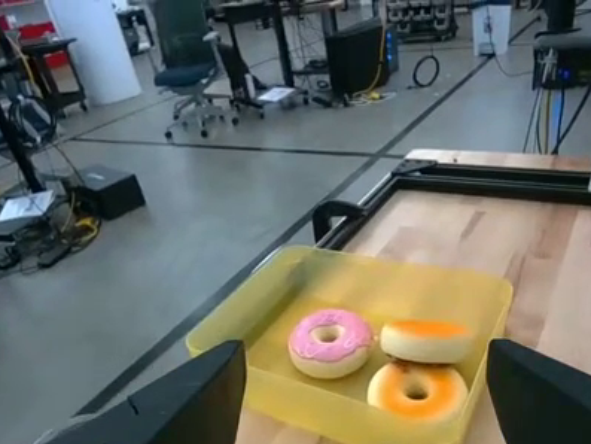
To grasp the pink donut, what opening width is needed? 7.9 cm.
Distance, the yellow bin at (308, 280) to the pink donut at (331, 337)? 10.0 cm.
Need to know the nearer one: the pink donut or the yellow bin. The pink donut.
